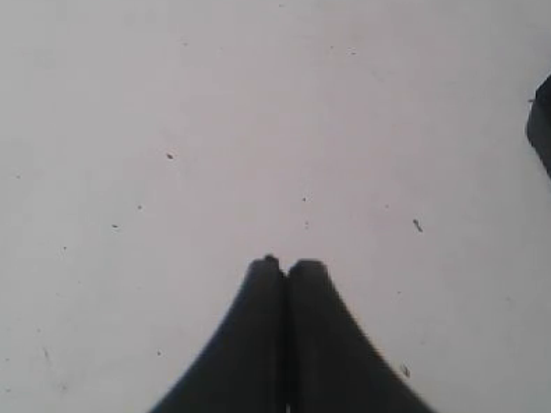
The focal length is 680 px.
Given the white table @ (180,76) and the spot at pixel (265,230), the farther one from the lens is the white table @ (180,76).
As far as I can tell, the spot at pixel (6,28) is 483mm from the camera.
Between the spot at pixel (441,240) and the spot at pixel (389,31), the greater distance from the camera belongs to the spot at pixel (389,31).
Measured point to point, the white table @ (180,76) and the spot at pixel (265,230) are 146mm apart.
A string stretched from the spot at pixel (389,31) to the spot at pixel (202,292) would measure 249mm.
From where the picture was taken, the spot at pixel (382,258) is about 333mm away.
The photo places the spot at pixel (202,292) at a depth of 320mm.
